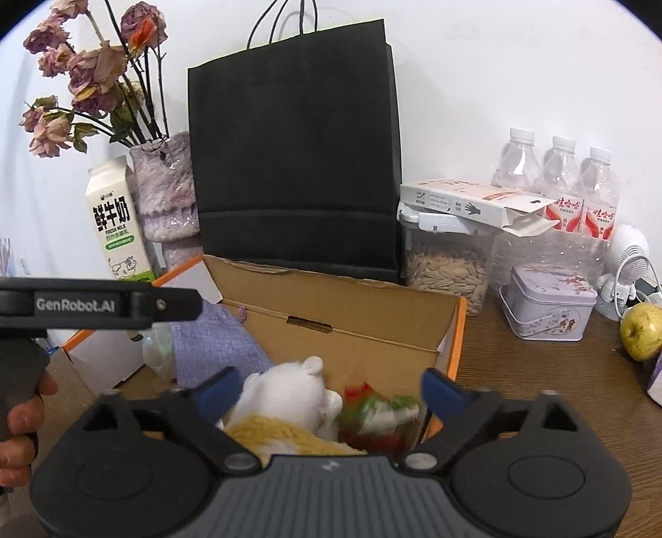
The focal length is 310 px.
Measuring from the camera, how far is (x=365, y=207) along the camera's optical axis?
29.6 centimetres

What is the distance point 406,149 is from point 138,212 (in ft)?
1.27

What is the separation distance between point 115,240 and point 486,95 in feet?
1.80

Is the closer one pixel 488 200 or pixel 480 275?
pixel 488 200

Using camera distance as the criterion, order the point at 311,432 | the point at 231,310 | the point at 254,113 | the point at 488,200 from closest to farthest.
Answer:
the point at 311,432
the point at 488,200
the point at 254,113
the point at 231,310

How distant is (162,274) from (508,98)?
56.7 cm

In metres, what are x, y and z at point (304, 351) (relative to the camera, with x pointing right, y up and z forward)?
(-0.028, -0.055, 0.313)

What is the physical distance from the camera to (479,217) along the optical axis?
0.25m

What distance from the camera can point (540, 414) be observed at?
66 mm

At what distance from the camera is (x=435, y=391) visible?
115 mm

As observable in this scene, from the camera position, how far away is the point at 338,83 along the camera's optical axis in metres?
0.24

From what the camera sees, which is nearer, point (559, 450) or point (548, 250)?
point (559, 450)

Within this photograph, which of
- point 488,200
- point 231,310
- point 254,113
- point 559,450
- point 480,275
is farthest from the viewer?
point 231,310

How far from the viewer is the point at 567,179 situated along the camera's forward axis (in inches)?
11.34

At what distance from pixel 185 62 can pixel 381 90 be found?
370 millimetres

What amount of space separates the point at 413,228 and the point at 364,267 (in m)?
0.07

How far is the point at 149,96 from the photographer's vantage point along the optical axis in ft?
0.87

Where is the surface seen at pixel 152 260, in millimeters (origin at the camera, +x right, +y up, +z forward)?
(-281, 60, 422)

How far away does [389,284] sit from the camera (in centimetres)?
28.1

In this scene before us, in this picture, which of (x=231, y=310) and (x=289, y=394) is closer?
(x=289, y=394)

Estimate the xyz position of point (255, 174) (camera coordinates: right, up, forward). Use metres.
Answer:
(-0.085, 0.138, 0.317)

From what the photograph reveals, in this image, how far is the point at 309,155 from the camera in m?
0.29

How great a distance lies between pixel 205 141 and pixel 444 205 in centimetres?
28.2
